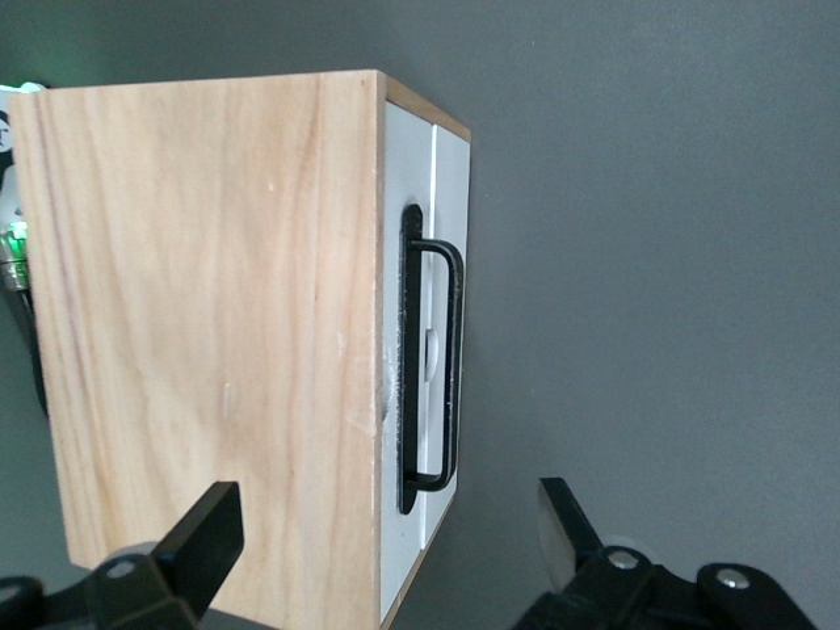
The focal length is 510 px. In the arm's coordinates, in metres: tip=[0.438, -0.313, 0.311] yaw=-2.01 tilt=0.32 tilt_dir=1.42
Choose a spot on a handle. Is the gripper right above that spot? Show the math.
Handle: at (412, 479)
Where the gripper would land: (520, 328)
Offset right in the image ≈ -0.051 m
Offset up in the image ≈ -0.077 m
Image right, in the arm's axes = (cos(yaw), sin(yaw)) = (cos(-2.01), sin(-2.01)) = (-0.425, -0.905)
Image up, in the arm's axes = (-sin(yaw), cos(yaw)) = (0.905, -0.425)
Move = offset right · image right + offset up · image up = -0.051 · (-0.425, -0.905) + (-0.077) · (0.905, -0.425) = (-0.048, 0.079) m
Goal = tip + move = (0.438, -0.313) + (-0.048, 0.079) = (0.390, -0.234) m
Length of the move = √((-0.048)² + 0.079²) = 0.092 m
Lined up (within 0.02 m)? 0.092 ≥ 0.02, so no
